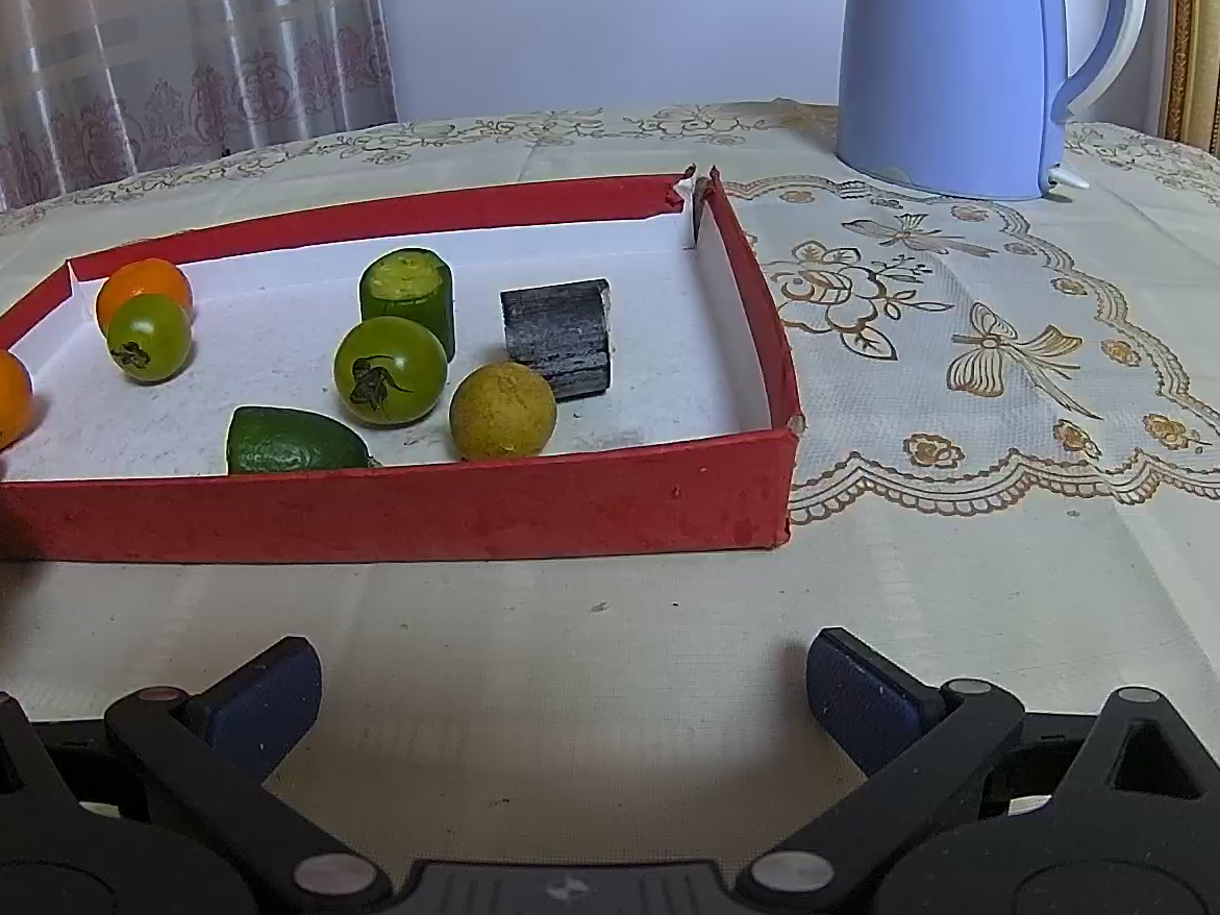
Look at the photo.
> Compared with the green round fruit located at (390,364), is the blue kettle located at (956,87) on the right or the left in the picture?
right
> Which way does the blue kettle located at (956,87) have to go in the picture to reach the green round fruit located at (390,364)? Up or down?
down
> Does the green round fruit located at (390,364) span more than 8 cm in width? Write 1 for yes and 0 for no.
0
> When the blue kettle located at (956,87) is moved over to the green round fruit located at (390,364), does it end up farther from the camera or closer to it?
closer
